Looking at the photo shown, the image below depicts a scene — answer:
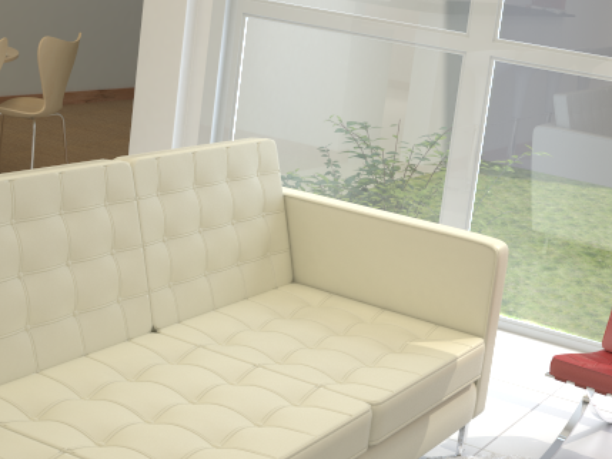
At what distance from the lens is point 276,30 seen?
237 inches

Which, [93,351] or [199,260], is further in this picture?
[199,260]

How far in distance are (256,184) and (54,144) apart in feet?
15.4

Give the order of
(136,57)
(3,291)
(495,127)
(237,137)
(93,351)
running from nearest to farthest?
(3,291), (93,351), (495,127), (237,137), (136,57)

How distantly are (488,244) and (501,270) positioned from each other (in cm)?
10

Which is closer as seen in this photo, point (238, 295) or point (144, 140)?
point (238, 295)

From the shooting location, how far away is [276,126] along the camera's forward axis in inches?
240

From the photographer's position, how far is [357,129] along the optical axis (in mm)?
5863

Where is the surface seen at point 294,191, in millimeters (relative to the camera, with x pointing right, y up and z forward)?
(-37, 131, 4357)

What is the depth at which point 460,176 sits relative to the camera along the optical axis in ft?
18.4

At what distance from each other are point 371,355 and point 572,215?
6.45ft

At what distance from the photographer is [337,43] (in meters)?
5.85

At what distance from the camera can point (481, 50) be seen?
5484mm

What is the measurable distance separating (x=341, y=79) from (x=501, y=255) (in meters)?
2.10

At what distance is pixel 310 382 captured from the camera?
135 inches

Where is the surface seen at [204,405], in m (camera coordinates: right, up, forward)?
(-0.25, -0.44, 3.21)

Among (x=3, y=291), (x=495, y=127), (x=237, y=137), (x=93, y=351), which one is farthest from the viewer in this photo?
(x=237, y=137)

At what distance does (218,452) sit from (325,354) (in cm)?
79

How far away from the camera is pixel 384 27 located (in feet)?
18.7

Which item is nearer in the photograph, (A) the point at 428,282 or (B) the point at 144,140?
(A) the point at 428,282

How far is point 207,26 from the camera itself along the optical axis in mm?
6126

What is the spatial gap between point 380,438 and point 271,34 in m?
3.04

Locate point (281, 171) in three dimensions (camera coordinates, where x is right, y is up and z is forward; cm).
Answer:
(-11, 28, 611)
